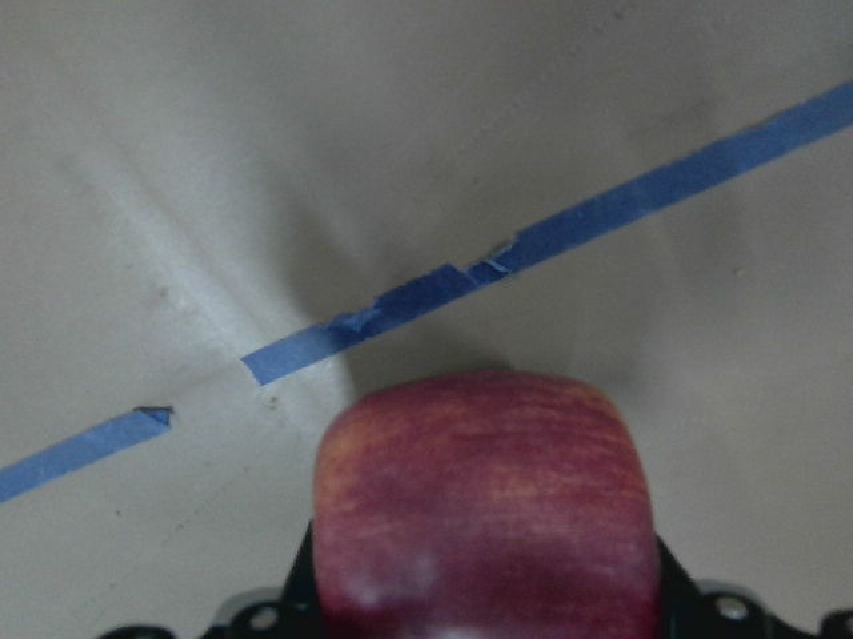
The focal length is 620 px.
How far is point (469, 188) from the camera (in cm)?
13.5
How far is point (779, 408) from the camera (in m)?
0.17
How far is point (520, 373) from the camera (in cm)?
15.7
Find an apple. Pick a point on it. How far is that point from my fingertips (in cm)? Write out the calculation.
Where the fingertips would meet: pixel (474, 542), depth ≈ 16.0 cm
Apple: pixel (484, 509), depth ≈ 12.5 cm
Ahead = object depth - fingertip depth = 12.5 - 16.0 = -3.5 cm
Right of the fingertips ≈ -0.1 cm
Down from the fingertips ≈ -1.9 cm
Straight-line distance = √(ahead² + right² + down²) = √((-3.5)² + (-0.1)² + (-1.9)²) = 4.0 cm
